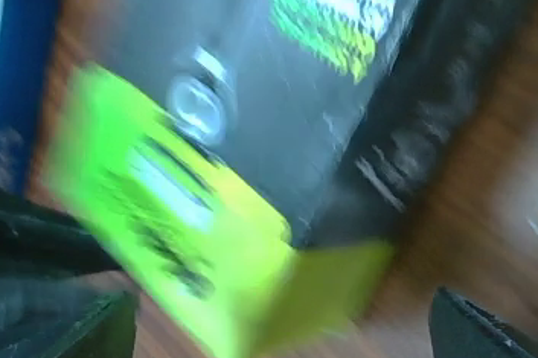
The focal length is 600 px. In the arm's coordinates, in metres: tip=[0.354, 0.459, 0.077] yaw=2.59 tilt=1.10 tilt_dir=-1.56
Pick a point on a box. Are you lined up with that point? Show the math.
Box: at (316, 9)
Spot straight below the gripper: (413, 286)
Offset right in the picture: about 0.011 m (measured parallel to the ground, though from here the point appears left of the landing spot)
Offset up in the picture: about 0.070 m
Picture right, in the arm's axes = (cos(yaw), sin(yaw)) = (cos(2.59), sin(2.59)) = (-0.852, 0.524)
Picture up, in the arm's axes = (-sin(yaw), cos(yaw)) = (-0.524, -0.852)
Move = offset right * picture right + offset up * picture up = 0.011 * (-0.852, 0.524) + 0.070 * (-0.524, -0.852) = (-0.046, -0.054) m
Target = tip + move = (0.354, 0.459) + (-0.046, -0.054) = (0.308, 0.405) m
Distance to move = sqrt((-0.046)^2 + (-0.054)^2) = 0.071 m
Lined up (within 0.02 m)? 0.071 >= 0.02, so no
